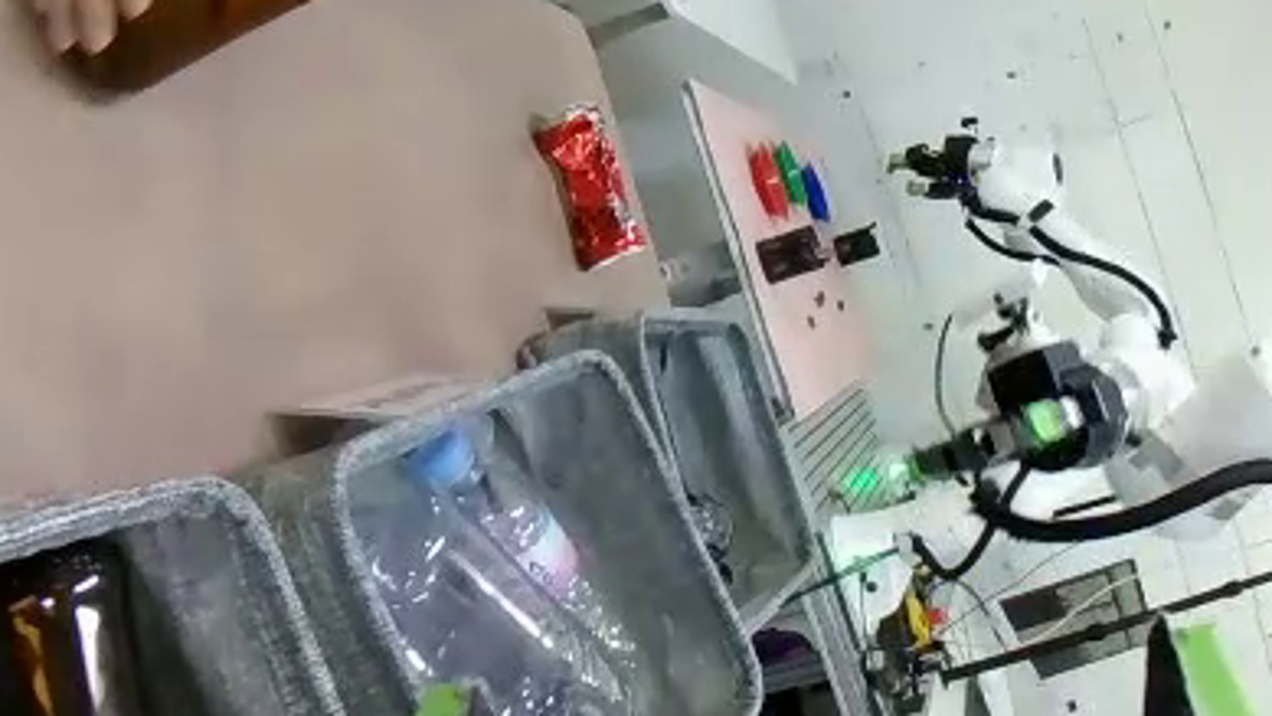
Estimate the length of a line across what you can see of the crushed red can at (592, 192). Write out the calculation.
Actual size ≈ 12.2 cm
Edge pixels: (562, 111), (616, 258)
Size in pixels = √((616 − 562)² + (258 − 111)²) = 157 px
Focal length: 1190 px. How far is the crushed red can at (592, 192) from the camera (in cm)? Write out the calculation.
Distance = focal length × actual size / size in pixels = 1190 × 12.2 / 157 = 92.5 cm
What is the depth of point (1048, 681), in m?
3.138
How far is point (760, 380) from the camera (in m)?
0.988
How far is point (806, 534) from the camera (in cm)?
98.5
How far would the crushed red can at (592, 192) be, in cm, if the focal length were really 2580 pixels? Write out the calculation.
Distance = focal length × actual size / size in pixels = 2580 × 12.2 / 157 = 200.5 cm
